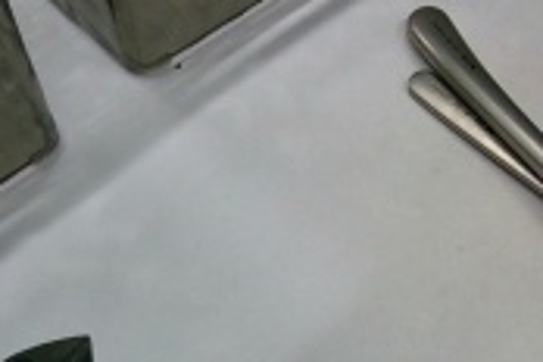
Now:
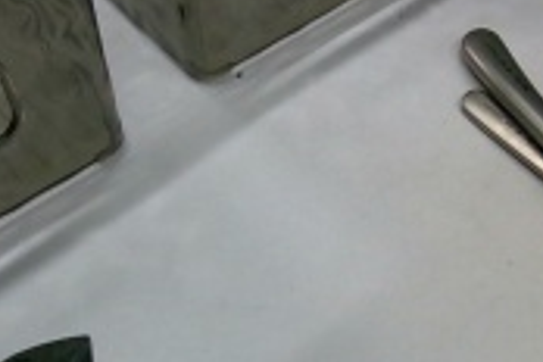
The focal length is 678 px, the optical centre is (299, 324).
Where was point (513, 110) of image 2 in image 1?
[461, 91]
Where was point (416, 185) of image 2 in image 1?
[363, 173]
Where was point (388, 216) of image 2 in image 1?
[335, 207]
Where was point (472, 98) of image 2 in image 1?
[419, 79]
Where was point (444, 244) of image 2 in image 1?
[393, 233]
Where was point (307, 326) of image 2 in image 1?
[252, 324]
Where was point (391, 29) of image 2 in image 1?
[336, 11]
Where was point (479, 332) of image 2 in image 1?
[429, 323]
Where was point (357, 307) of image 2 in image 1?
[304, 302]
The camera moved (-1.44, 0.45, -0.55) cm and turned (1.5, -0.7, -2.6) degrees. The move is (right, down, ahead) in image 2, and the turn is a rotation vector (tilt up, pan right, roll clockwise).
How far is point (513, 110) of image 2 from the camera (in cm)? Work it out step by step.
Match in image 1: (461, 91)
Lens distortion: small
With the camera's turn undone = (461, 91) rotated by (-1.5, 0.7, 2.6) degrees = (478, 118)
Shift in x = 478 - 513 = -35 px
Pixels from centre = 478 - 299 = 179 px
Depth = (focal length * move right - pixels from centre * move ahead) / shift = (678 * (-1.44) - 179 * (-0.55)) / (-35) = (-976.32 - (-98.45)) / (-35) = -877.87 / (-35) = 25.1 cm
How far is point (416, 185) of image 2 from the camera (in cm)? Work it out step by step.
Match in image 1: (363, 173)
Lens distortion: small
With the camera's turn undone = (363, 173) rotated by (-1.5, 0.7, 2.6) degrees = (377, 195)
Shift in x = 377 - 416 = -39 px
Pixels from centre = 377 - 299 = 78 px
Depth = (focal length * move right - pixels from centre * move ahead) / shift = (678 * (-1.44) - 78 * (-0.55)) / (-39) = (-976.32 - (-42.9)) / (-39) = -933.42 / (-39) = 23.9 cm
